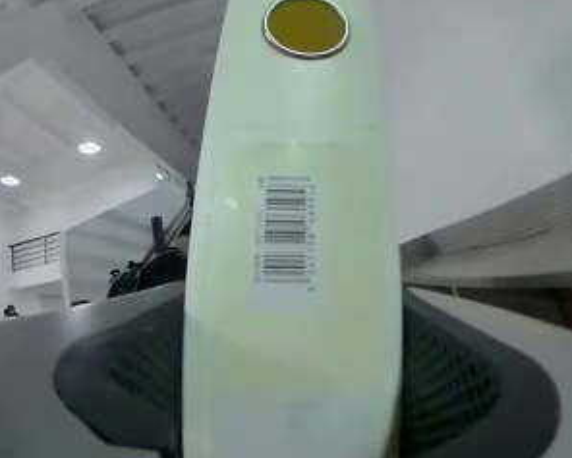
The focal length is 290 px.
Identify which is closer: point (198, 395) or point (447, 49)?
point (198, 395)

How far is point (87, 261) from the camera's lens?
3170mm

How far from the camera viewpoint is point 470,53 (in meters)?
0.291

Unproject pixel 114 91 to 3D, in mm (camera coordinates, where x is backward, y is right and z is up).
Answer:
(-1627, -1150, 834)

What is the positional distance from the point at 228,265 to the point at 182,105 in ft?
8.390

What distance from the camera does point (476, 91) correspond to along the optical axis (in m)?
0.318

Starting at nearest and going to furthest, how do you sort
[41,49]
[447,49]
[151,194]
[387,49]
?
[447,49] → [387,49] → [41,49] → [151,194]

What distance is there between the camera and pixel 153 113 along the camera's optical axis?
211.2cm

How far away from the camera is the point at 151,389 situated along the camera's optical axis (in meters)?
0.088

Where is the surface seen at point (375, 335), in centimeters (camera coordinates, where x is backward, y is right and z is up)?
(-9.5, 2.9, -3.6)

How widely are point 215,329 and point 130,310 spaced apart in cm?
2.8

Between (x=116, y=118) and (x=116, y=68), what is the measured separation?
0.393 meters

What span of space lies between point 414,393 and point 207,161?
0.109m

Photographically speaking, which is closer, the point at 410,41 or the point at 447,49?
the point at 447,49

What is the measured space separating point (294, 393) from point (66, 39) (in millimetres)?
1794

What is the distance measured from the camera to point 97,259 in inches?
132.47

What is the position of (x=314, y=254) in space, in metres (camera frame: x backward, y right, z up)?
(-0.097, 0.009, -0.008)

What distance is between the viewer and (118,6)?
1.197m

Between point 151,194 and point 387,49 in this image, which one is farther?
point 151,194

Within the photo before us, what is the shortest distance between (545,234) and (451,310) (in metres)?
0.328

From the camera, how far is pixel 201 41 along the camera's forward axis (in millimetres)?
1649

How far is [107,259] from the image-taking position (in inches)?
140.16

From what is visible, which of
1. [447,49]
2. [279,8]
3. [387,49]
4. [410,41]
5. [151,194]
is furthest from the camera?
[151,194]
